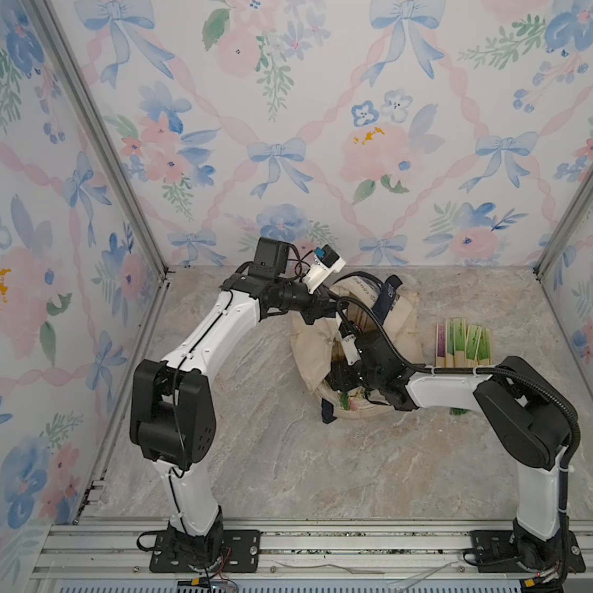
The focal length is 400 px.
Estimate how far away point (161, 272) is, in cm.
125.3
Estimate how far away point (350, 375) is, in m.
0.866
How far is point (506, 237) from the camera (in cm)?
118.6
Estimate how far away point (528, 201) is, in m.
1.091
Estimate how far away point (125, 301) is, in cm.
108.4
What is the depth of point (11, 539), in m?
0.688
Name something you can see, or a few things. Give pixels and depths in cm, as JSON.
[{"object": "aluminium base rail frame", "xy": [304, 566], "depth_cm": 74.7}]
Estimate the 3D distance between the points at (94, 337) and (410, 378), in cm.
72.6
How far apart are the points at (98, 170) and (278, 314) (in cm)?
59.5
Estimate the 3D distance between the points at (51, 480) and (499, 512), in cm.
89.6
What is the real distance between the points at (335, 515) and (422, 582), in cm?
19.4
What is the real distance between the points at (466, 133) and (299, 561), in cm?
99.1
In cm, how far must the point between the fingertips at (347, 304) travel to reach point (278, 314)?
15.0
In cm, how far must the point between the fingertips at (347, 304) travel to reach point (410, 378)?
20.9
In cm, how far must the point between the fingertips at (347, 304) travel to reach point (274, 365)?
30.0
